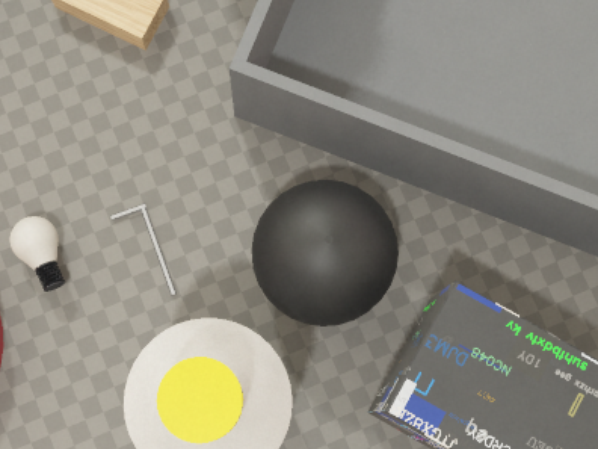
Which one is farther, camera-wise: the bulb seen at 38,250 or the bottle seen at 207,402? The bulb
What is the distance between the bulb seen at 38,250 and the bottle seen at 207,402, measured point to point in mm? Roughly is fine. Around 179 mm
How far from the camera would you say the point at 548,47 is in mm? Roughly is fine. Around 524 mm
